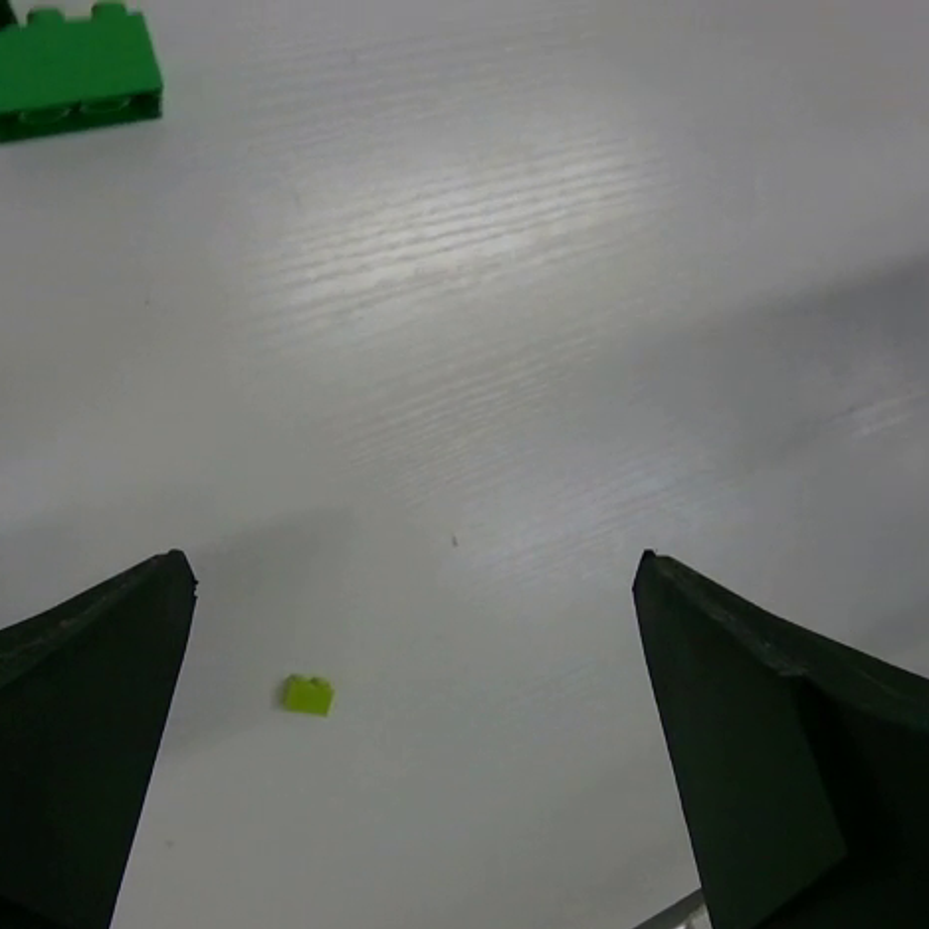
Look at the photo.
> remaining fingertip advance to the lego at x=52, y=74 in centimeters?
12.4 cm
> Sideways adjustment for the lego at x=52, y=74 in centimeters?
left 9.3 cm
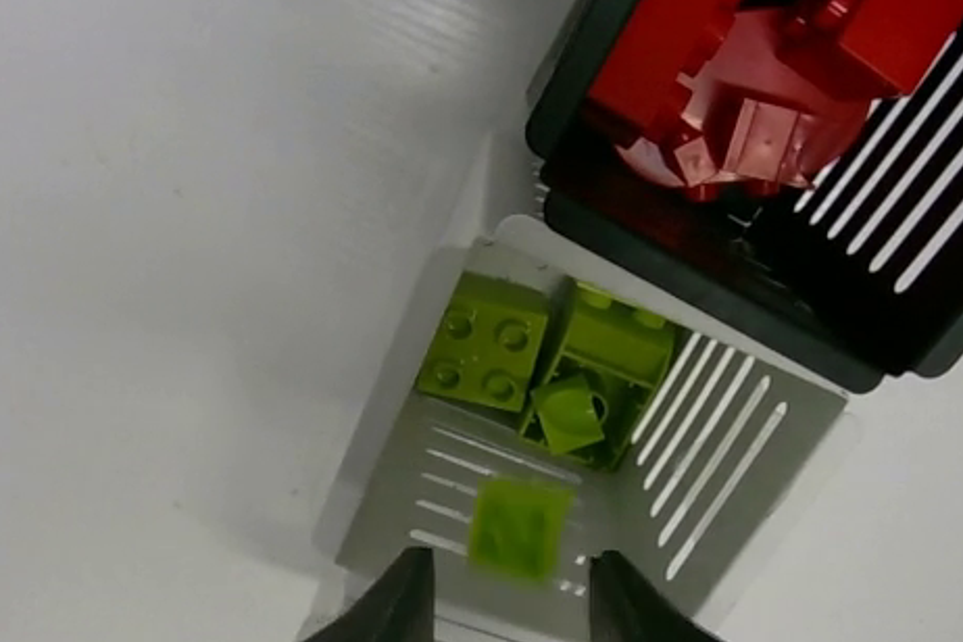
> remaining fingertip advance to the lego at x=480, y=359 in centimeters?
9.1 cm
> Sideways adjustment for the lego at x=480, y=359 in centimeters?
left 0.9 cm
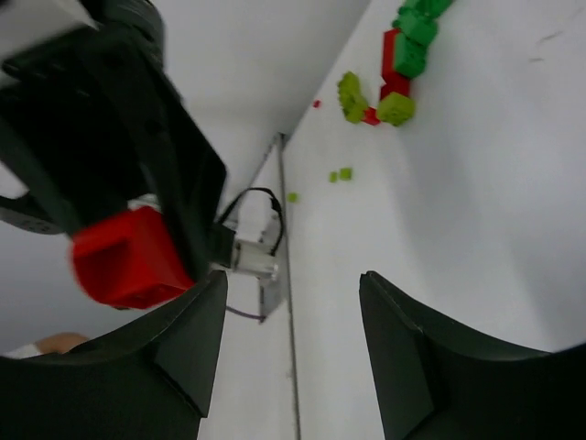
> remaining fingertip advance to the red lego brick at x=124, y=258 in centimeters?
1.1 cm
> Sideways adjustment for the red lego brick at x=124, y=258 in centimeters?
left 7.3 cm
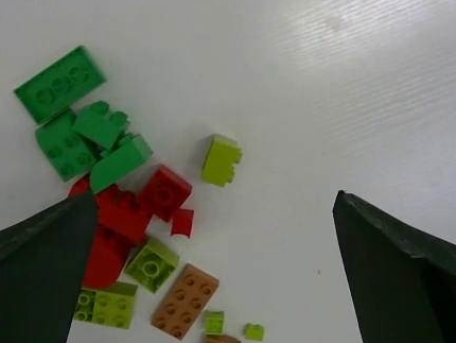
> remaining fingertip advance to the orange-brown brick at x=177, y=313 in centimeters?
4.0 cm
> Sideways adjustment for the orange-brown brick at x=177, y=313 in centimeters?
left 4.0 cm
